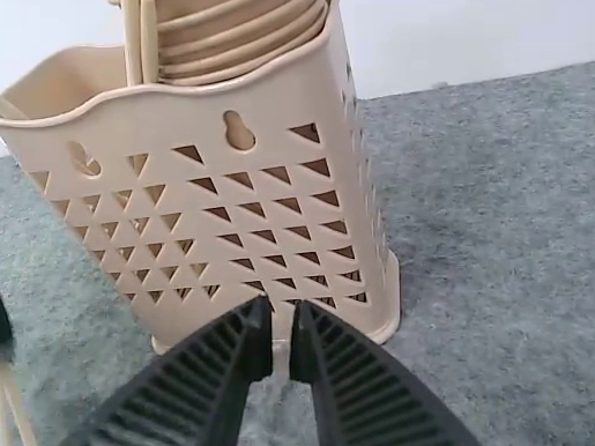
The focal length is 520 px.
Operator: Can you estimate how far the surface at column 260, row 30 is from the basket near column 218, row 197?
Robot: The distance is about 0.075 m.
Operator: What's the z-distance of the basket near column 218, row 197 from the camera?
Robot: Approximately 0.227 m.
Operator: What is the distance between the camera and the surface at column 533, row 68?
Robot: 0.441 m, roughly.
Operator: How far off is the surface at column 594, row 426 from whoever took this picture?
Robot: It's roughly 0.203 m from the lens.
